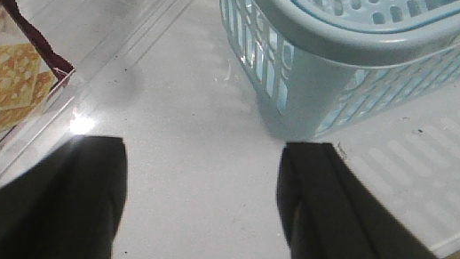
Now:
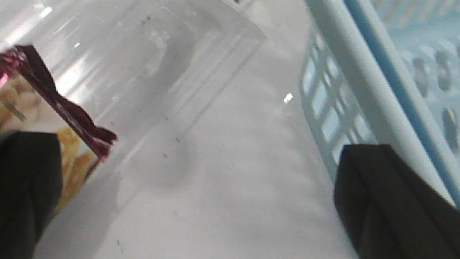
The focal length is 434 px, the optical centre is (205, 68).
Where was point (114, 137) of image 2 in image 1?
[71, 68]
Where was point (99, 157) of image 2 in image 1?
[59, 81]
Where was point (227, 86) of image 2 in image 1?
[166, 31]
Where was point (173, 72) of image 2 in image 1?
[122, 25]
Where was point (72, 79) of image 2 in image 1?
hidden
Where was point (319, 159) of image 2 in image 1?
[242, 74]
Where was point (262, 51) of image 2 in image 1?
[194, 4]
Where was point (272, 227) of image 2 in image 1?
[205, 124]
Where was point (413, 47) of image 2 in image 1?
out of view
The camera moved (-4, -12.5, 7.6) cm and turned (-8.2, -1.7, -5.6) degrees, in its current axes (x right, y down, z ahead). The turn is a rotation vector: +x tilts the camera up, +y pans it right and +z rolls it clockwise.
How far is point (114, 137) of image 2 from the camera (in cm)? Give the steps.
Match in image 1: (71, 68)
Lens distortion: small
With the camera's turn undone = (71, 68) rotated by (8.2, 1.7, 5.6) degrees = (87, -7)
Shift in y = -7 - 137 = -144 px
Pixels from centre = -7 - 68 = -75 px
Depth = (focal length * move down - pixels from centre * move ahead) / shift = (434 * (-12.5) - (-75) * 7.6) / (-144) = (-5425 - (-570)) / (-144) = -4855 / (-144) = 33.7 cm
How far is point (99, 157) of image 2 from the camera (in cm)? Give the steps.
Match in image 1: (59, 81)
Lens distortion: small
With the camera's turn undone = (59, 81) rotated by (8.2, 1.7, 5.6) degrees = (75, 5)
Shift in y = 5 - 157 = -152 px
Pixels from centre = 5 - 68 = -63 px
Depth = (focal length * move down - pixels from centre * move ahead) / shift = (434 * (-12.5) - (-63) * 7.6) / (-152) = (-5425 - (-478.8)) / (-152) = -4946.2 / (-152) = 32.5 cm
